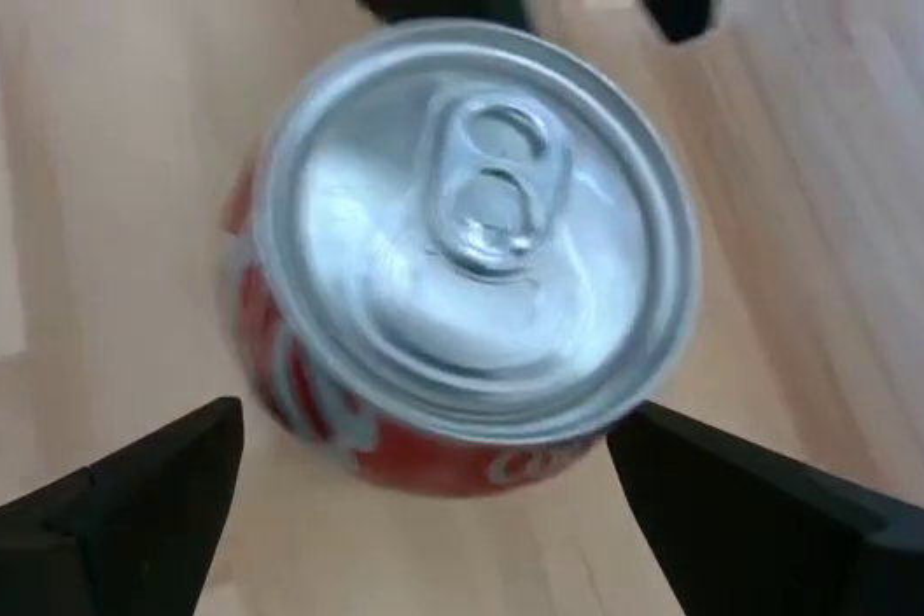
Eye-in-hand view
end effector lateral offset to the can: Right by 2 millimeters.
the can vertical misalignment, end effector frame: Up by 31 millimeters.
